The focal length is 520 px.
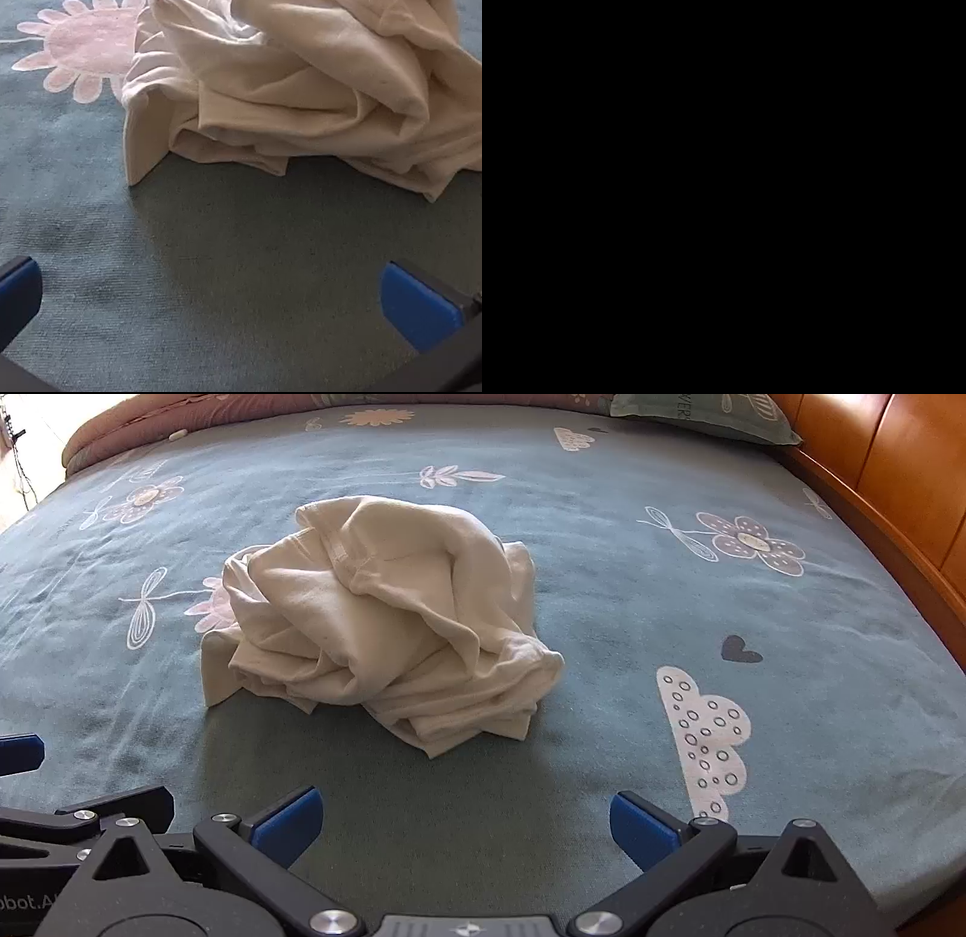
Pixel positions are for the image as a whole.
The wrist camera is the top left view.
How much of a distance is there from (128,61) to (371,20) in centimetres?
18.0

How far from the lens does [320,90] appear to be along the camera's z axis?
0.843ft

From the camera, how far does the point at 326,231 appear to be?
28.5 cm

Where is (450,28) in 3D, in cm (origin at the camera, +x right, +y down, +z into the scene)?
(13.4, -10.3, 30.0)

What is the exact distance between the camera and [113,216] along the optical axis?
0.914 ft

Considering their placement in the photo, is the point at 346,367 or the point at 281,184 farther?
the point at 281,184

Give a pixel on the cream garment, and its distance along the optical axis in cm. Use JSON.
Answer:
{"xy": [317, 59], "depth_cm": 24.1}

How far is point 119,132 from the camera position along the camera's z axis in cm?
31.5

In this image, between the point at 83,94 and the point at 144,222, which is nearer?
the point at 144,222

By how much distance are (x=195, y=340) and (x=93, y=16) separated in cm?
27.0

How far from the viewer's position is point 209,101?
267 mm

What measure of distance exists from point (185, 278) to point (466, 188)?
0.182 meters

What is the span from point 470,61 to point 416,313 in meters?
0.178

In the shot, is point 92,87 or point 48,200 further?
point 92,87

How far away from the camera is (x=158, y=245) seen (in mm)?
272

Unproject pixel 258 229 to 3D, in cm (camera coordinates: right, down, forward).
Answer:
(0.9, 1.8, 28.4)

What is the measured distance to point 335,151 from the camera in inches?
10.35

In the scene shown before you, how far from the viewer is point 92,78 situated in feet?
1.115
